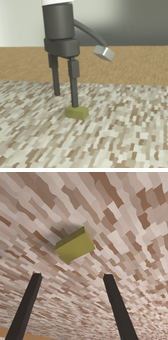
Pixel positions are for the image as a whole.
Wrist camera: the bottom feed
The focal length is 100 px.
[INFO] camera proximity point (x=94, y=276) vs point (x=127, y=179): Point (x=127, y=179).
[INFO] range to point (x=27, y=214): 4.9 inches.
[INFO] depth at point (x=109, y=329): 19.1 inches.
